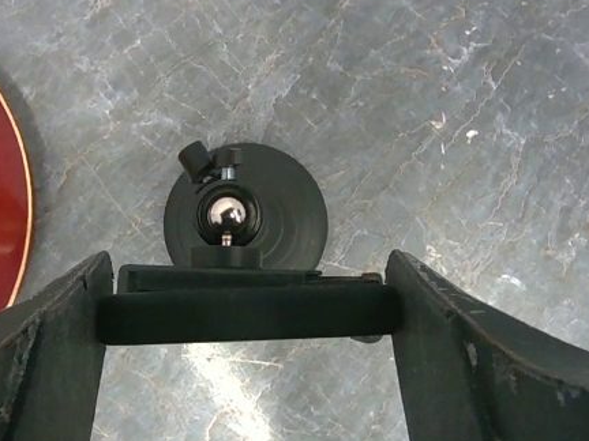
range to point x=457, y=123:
38.5 centimeters
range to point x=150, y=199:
37.2 centimeters
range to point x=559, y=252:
38.4 centimeters
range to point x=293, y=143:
37.9 centimeters
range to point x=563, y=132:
38.9 centimeters
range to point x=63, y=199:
36.9 centimeters
